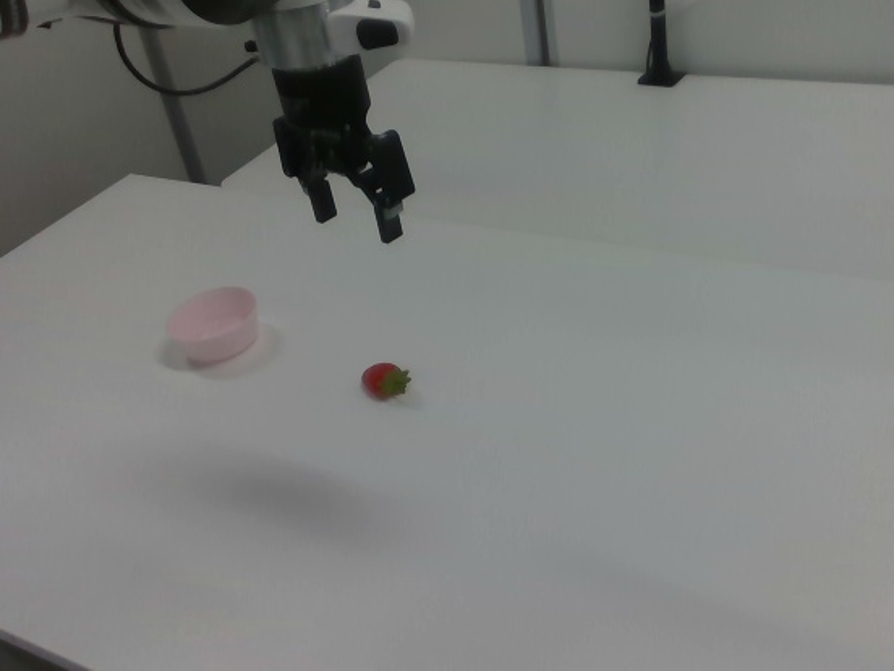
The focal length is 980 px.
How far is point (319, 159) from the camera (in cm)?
88.4
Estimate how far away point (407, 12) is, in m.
0.812
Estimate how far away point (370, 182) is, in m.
0.855
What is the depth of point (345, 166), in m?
0.852
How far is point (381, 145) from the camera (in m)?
0.823
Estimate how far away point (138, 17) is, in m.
0.733
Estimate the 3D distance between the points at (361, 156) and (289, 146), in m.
0.089
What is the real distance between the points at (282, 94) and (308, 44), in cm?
6.2
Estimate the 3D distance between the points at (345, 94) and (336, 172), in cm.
8.3
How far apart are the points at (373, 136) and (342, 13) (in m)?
0.105
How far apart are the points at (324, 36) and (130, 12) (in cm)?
14.5
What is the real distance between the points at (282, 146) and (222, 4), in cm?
22.8
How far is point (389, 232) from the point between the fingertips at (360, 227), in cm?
5.2
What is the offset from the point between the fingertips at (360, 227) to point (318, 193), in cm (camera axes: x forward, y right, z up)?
0.9, -4.1, 3.3
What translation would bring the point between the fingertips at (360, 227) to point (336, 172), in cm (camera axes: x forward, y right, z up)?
-3.9, -1.5, 4.7
